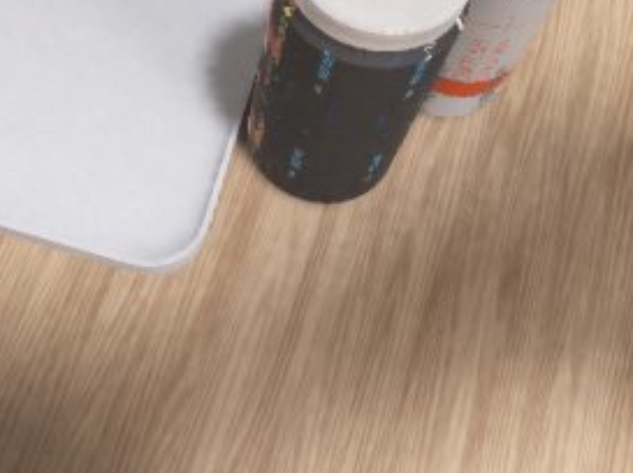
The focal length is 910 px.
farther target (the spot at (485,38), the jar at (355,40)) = spot at (485,38)
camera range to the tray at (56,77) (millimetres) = 477
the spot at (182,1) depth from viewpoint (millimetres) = 508
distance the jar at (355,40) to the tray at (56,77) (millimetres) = 205
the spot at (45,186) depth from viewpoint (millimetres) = 452
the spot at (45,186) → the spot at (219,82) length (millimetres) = 112
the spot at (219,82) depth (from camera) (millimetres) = 492
